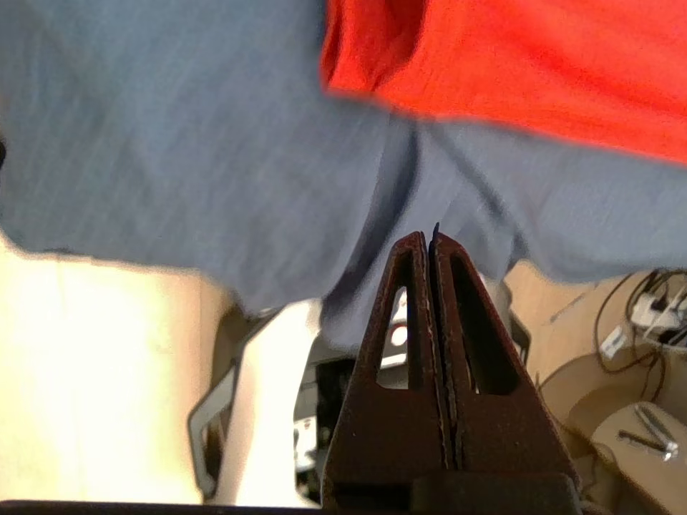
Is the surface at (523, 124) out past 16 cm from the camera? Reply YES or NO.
YES
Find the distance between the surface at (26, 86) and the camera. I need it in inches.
about 7.3 in
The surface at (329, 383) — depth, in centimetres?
about 73.0 cm
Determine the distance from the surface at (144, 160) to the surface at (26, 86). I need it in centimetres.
about 4.9 cm
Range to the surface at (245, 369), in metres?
about 0.632 m
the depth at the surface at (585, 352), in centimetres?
about 118.9 cm
